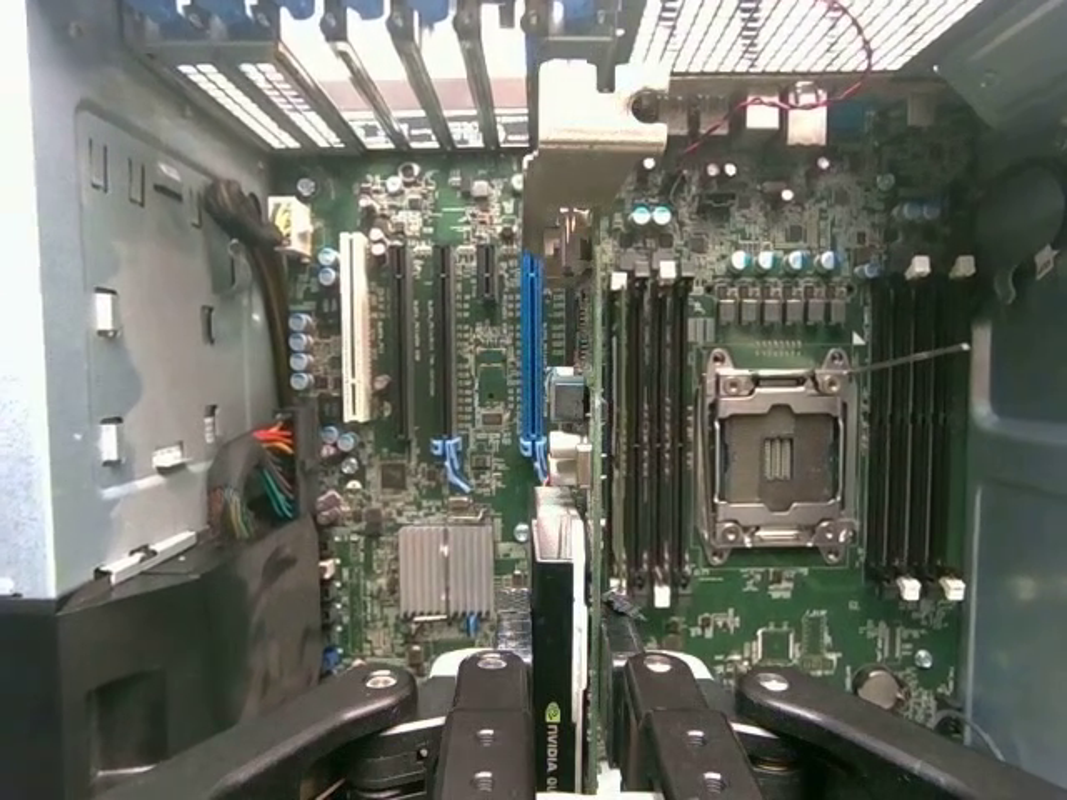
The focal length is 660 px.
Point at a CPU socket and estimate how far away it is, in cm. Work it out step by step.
Position in the image: (776, 457)
Opposite edges: (776, 370), (776, 547)
Apparent span = 547 - 370 = 177 px
Real span ≈ 8.3 cm
Depth = focal length · real span / apparent span = 660 · 8.3 / 177 = 30.9 cm
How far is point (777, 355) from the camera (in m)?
0.309
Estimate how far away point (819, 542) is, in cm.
30.8
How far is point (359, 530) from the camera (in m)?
0.315
